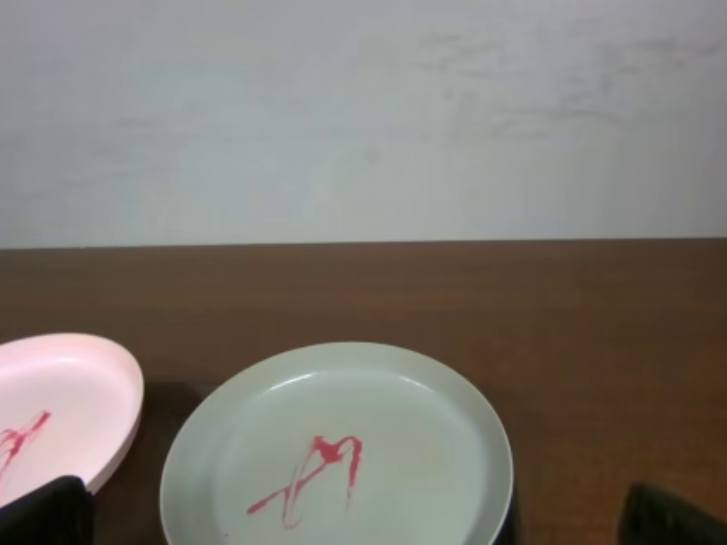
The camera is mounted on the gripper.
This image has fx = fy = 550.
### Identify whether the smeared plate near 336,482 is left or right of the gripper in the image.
left

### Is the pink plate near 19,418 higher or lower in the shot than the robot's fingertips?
Higher.

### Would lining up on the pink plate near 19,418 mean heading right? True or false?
False.

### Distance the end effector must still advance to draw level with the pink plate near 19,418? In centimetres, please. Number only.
23.5

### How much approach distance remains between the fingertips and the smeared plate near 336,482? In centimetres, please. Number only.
17.3

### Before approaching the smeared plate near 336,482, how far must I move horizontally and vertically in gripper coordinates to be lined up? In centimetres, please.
1.0 left, 15.3 down

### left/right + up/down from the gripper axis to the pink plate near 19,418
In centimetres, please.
22.9 left, 15.5 down

